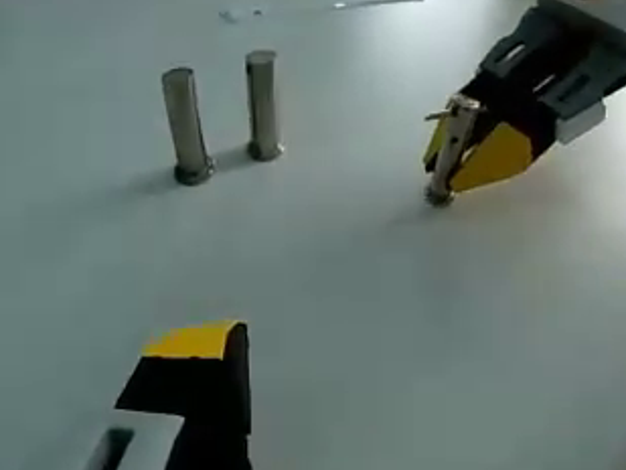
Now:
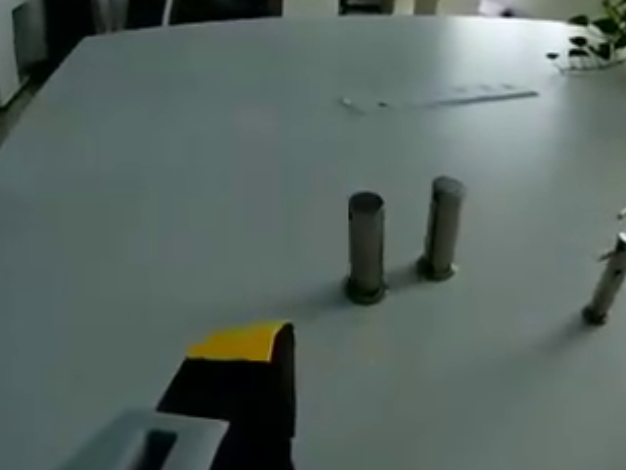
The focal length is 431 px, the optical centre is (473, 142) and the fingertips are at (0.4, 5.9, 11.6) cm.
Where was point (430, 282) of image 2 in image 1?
[258, 162]
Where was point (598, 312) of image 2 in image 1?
[441, 193]
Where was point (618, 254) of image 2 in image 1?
[452, 118]
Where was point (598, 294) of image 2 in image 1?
[433, 164]
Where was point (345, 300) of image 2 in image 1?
[174, 183]
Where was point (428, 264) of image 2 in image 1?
[254, 145]
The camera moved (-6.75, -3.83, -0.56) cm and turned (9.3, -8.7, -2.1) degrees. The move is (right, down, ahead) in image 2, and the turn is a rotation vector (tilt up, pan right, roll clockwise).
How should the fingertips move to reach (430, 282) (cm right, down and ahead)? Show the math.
In image 1: (258, 162)
Lens distortion: too large to triangulate
Estimated depth ≈ 25.9 cm
Right of the camera ≈ -2.7 cm
Down from the camera ≈ 8.8 cm
Offset = (right, down, depth) - fingertips = (-2.7, 8.8, 25.9) - (0.4, 5.9, 11.6) = (-3.1, 2.9, 14.3) cm
Is that point where the fingertips would close? no
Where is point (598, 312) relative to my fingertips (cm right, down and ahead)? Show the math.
In image 1: (441, 193)
Lens distortion: too large to triangulate
Estimated depth ≈ 24.1 cm
Right of the camera ≈ 7.7 cm
Down from the camera ≈ 10.4 cm
Offset = (right, down, depth) - fingertips = (7.7, 10.4, 24.1) - (0.4, 5.9, 11.6) = (7.3, 4.5, 12.5) cm
Is that point where the fingertips would close? no
